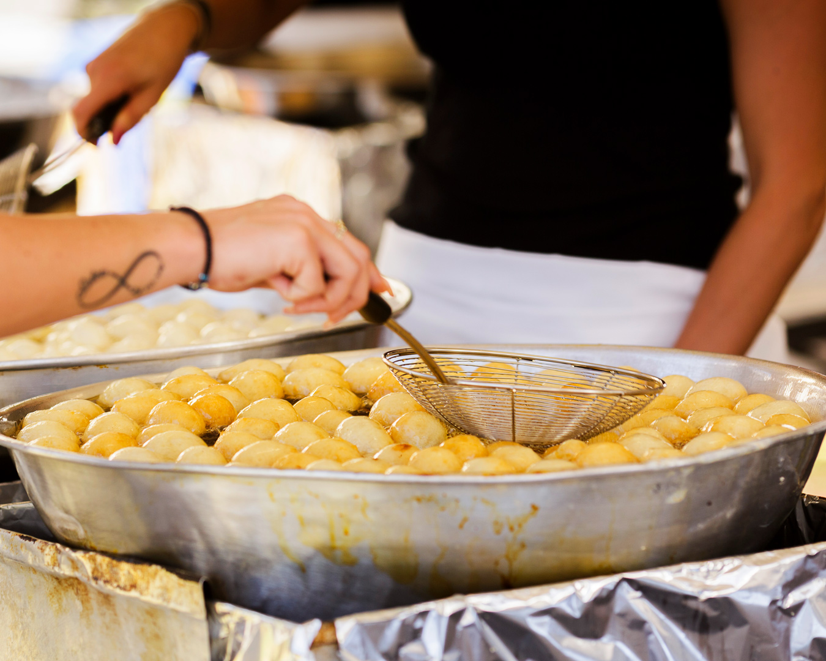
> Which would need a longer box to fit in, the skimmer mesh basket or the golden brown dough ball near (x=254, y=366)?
skimmer mesh basket
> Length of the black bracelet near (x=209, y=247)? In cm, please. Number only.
5.0
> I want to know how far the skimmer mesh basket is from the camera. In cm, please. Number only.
76.5
